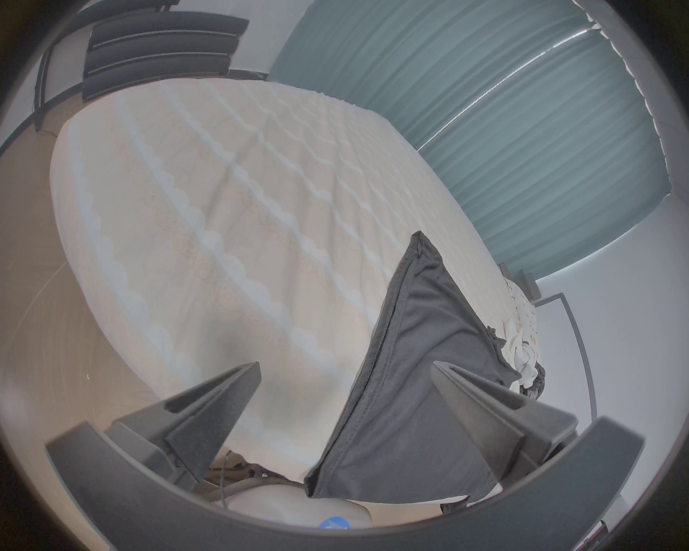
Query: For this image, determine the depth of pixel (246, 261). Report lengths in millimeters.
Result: 147 millimeters
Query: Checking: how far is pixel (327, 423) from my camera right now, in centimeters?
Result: 13.2 centimeters
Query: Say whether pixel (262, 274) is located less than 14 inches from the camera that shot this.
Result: yep
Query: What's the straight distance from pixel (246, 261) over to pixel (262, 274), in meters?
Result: 0.018 meters
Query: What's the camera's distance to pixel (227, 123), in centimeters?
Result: 19.1 centimeters
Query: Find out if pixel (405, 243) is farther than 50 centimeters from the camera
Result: nope
